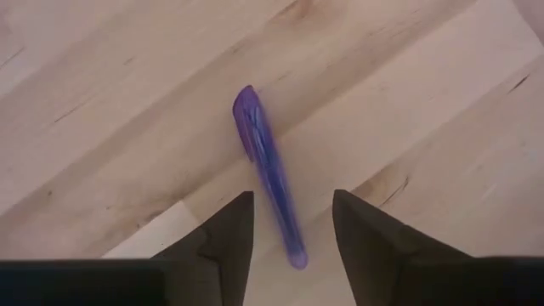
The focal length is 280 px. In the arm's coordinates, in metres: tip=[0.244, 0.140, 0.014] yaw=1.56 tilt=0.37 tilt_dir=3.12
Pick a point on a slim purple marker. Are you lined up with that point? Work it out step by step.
Slim purple marker: pixel (271, 173)
Spot straight below the gripper: (290, 193)
Gap right in the image ≈ -0.009 m
Gap up in the image ≈ 0.010 m
Image right, in the arm's axes = (cos(yaw), sin(yaw)) = (cos(1.56), sin(1.56)) = (0.011, 1.000)
Image up, in the arm's axes = (-sin(yaw), cos(yaw)) = (-1.000, 0.011)
Move = gap right · image right + gap up · image up = -0.009 · (0.011, 1.000) + 0.010 · (-1.000, 0.011) = (-0.010, -0.009) m
Goal = tip + move = (0.244, 0.140) + (-0.010, -0.009) = (0.234, 0.131) m
Distance to move = √((-0.010)² + (-0.009)²) = 0.013 m
Lined up (within 0.02 m)? 0.013 < 0.02, so yes
